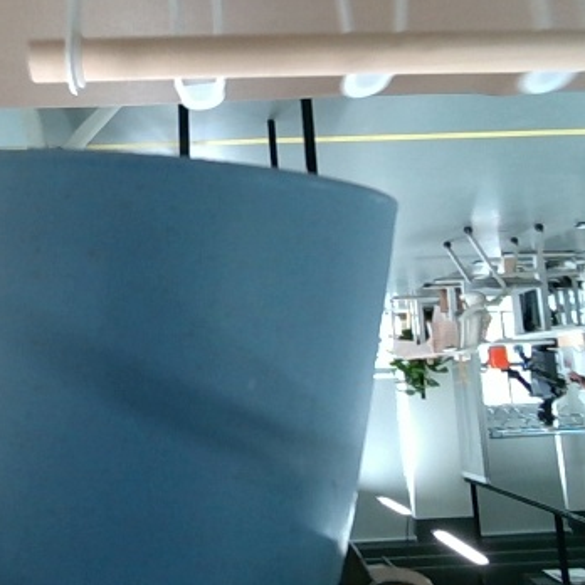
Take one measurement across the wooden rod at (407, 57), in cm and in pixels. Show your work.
Actual span ≈ 1.3 cm
Edges: (407, 33), (408, 73)
Span in the image = √((408 − 407)² + (73 − 33)²) = 40 px
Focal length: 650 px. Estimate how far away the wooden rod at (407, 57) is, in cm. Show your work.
Distance from the camera = focal length × actual span / span in the image = 650 × 1.3 / 40 = 21.1 cm
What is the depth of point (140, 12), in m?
0.486
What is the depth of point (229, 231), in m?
0.085
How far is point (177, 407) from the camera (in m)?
0.085
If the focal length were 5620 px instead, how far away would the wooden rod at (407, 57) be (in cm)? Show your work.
Distance from the camera = focal length × actual span / span in the image = 5620 × 1.3 / 40 = 182.7 cm
